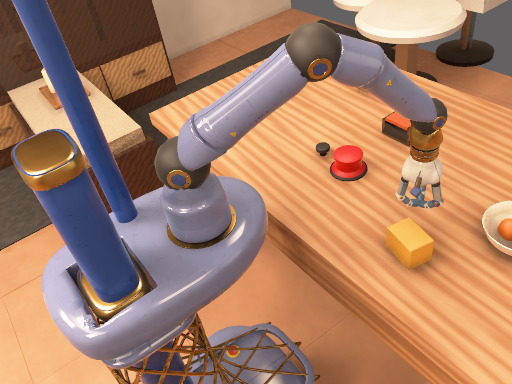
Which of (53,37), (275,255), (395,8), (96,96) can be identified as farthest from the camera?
(395,8)

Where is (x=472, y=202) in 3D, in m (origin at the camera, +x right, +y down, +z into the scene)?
(0.558, 0.027, 1.202)

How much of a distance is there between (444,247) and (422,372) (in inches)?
11.39

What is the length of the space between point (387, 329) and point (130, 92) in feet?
9.460

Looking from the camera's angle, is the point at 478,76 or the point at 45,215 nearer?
the point at 45,215

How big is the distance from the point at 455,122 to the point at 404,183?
1.753 ft

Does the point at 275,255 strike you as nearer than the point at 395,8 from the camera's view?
Yes

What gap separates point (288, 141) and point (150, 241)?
663mm

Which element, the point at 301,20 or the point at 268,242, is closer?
the point at 268,242

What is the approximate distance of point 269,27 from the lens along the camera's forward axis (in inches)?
173.48

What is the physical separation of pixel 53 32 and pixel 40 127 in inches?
76.11

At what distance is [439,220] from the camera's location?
3.847ft

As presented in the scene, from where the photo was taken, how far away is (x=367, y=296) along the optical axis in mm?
1051

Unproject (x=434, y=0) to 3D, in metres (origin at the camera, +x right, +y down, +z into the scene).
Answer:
(1.125, -1.207, 2.939)

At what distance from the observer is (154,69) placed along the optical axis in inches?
137.36

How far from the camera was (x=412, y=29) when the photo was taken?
2670 mm

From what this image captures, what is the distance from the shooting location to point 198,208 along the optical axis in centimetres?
93.9

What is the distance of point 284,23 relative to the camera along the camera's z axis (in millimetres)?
4426

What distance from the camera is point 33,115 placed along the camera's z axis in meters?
2.672

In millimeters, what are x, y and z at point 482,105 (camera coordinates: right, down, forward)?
(738, -282, 1520)

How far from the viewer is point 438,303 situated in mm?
996

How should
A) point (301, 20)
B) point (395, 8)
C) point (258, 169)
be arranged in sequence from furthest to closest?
point (301, 20) → point (395, 8) → point (258, 169)

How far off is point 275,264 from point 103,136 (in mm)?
1393
